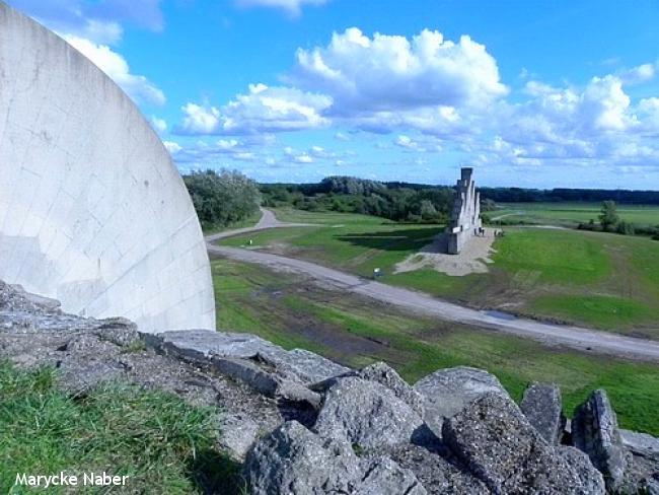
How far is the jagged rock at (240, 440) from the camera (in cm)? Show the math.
Opposite edges: (239, 414), (239, 461)
Actual size: about 26.5 cm
Size in pixels = 461 - 414 = 47 px
Focal length: about 580 px
Distance = focal length * actual size / size in pixels = 580 * 26.5 / 47 = 327.0 cm
